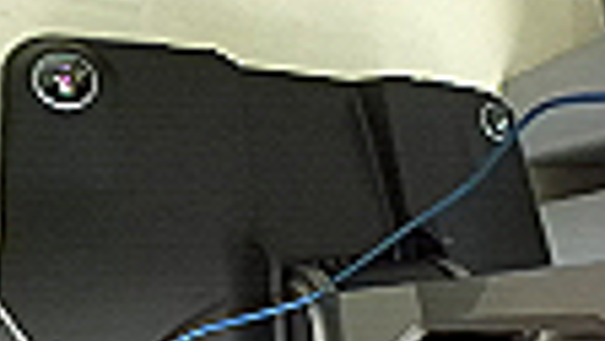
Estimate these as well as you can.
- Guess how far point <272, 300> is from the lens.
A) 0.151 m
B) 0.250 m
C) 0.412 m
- C)
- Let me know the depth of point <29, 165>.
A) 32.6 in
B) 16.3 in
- B)
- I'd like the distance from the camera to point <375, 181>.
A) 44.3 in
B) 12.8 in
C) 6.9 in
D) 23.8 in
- D)
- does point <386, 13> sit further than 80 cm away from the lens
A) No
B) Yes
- B)
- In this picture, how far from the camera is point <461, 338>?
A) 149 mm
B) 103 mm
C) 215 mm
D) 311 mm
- D)
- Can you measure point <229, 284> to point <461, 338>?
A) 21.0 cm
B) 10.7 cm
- A)
